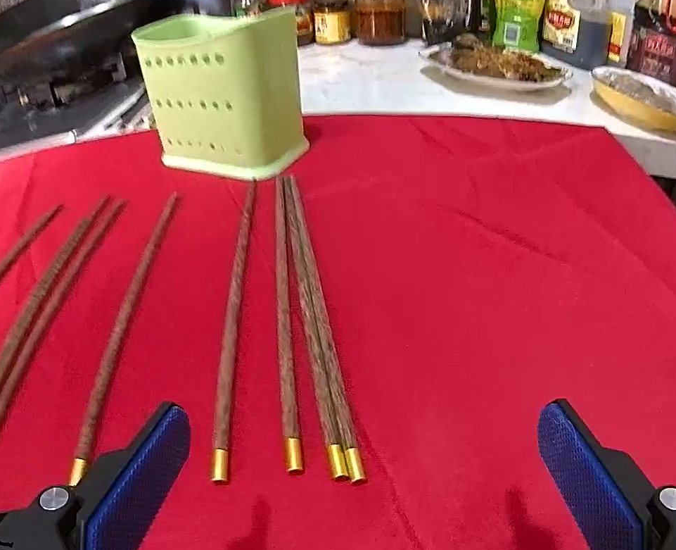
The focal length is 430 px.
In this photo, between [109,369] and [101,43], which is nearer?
[109,369]

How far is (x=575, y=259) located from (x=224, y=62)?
29.3 cm

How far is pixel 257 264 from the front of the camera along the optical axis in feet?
0.920

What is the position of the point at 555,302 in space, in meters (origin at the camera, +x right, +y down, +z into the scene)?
(0.131, 0.016, 0.238)

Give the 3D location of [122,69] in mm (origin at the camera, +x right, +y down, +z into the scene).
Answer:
(-393, -370, 651)

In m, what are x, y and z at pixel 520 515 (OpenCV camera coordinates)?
(0.076, 0.102, 0.151)

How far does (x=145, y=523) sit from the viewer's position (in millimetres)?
79

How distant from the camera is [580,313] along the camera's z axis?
229 mm

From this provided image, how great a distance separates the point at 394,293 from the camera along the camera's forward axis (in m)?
0.253

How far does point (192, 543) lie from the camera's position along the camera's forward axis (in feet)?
0.501

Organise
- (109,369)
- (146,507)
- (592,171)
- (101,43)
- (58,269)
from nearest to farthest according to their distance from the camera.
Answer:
1. (146,507)
2. (109,369)
3. (58,269)
4. (592,171)
5. (101,43)

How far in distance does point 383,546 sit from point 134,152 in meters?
0.448

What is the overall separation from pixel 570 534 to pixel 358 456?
3.98 inches

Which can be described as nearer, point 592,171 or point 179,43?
point 179,43

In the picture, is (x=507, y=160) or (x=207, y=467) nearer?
(x=207, y=467)

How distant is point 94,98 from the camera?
614 mm

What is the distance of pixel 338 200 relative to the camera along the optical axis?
328 mm

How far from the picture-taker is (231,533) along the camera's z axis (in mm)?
156

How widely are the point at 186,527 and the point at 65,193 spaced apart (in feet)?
1.219

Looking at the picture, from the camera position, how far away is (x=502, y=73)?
1.653ft

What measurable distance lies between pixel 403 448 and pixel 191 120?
1.038 ft

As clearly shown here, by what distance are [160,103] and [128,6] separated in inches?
15.67

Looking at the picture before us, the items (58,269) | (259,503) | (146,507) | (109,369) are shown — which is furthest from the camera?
(58,269)
